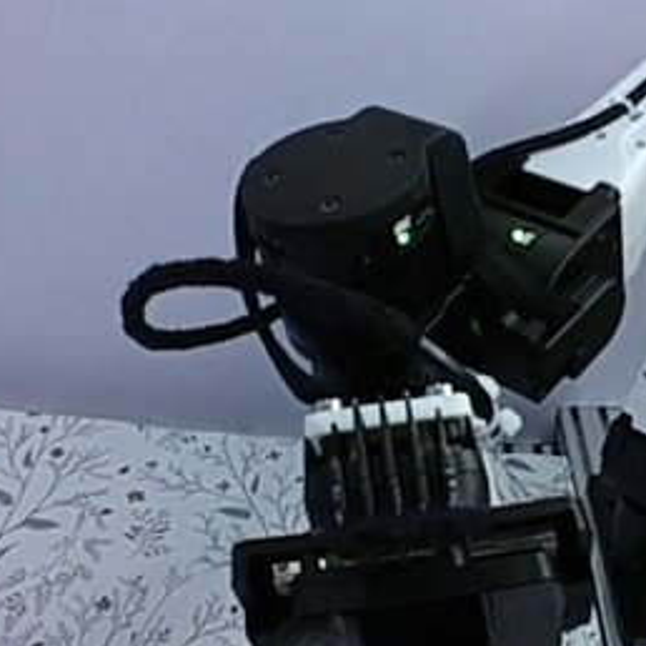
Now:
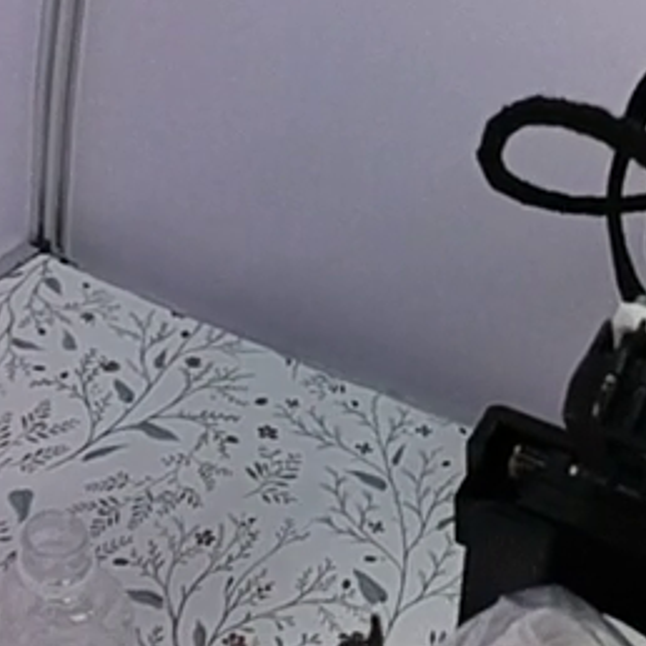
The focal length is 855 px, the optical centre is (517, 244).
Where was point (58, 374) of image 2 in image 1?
out of view
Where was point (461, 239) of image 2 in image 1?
hidden
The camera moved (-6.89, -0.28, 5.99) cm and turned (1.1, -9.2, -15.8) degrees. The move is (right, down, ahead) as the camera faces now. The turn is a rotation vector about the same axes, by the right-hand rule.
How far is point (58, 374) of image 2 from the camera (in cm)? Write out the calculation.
Same point in image 1: out of view, so can't triangulate
Depth by eye ≈ 63.0 cm
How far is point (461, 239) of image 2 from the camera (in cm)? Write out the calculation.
Same point in image 1: hidden, so can't triangulate
Depth by eye ≈ 74.5 cm
